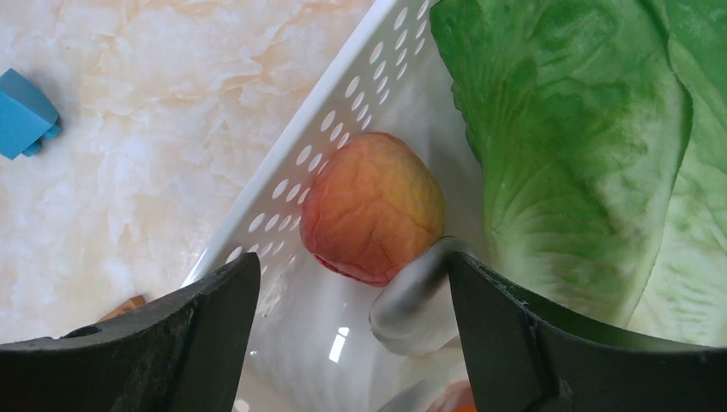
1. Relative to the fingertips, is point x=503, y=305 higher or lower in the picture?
Lower.
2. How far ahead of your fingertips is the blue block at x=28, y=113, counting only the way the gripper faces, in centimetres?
8.5 cm.
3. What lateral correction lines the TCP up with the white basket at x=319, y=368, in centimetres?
2.0 cm to the left.
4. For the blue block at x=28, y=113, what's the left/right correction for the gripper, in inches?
6.9 in to the left.
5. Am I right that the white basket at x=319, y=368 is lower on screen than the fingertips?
Yes.
